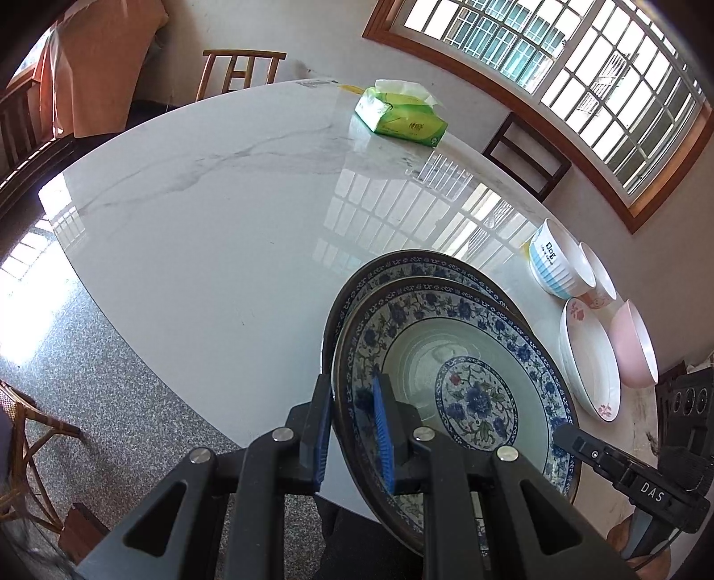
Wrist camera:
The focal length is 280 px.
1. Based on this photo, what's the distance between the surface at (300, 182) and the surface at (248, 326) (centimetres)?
15.8
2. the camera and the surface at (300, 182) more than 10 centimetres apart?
Yes.
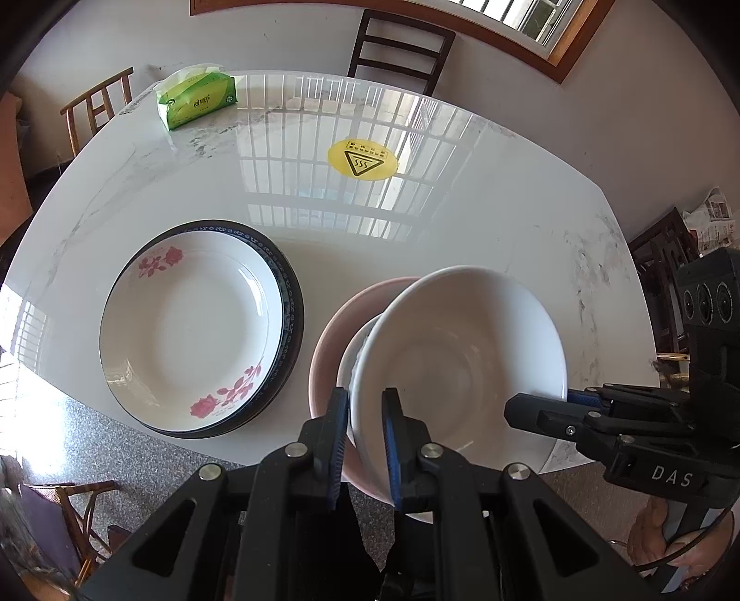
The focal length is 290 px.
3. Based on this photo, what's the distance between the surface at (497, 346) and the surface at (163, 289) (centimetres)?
26.8
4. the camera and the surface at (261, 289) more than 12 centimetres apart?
Yes.
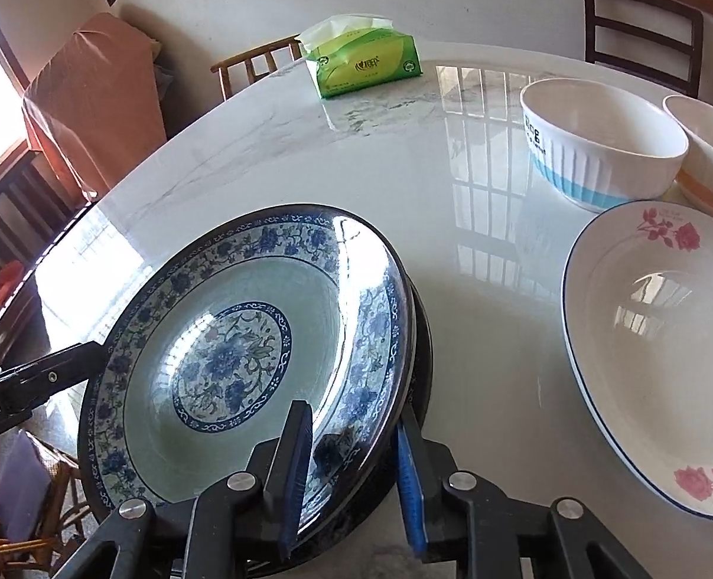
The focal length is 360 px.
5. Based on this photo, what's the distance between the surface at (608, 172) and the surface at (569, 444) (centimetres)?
16.0
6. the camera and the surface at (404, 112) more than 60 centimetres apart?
No.
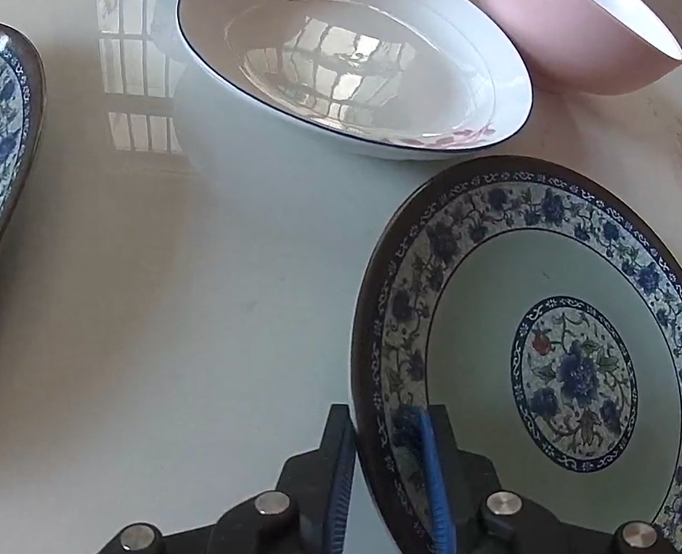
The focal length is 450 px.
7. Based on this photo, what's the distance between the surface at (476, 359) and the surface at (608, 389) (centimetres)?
6.7
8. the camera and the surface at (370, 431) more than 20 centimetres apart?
No.
